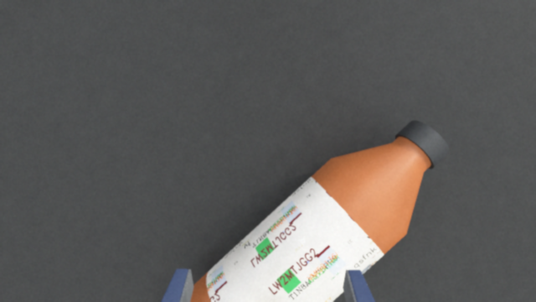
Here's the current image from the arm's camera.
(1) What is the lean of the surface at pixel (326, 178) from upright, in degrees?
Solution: 16°
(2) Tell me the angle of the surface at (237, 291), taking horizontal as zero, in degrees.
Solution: 44°
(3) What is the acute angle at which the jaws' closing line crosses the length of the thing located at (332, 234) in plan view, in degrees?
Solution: 43°
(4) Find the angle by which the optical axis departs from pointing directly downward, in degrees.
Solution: 11°
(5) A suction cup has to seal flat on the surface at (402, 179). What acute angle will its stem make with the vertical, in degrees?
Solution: 30°
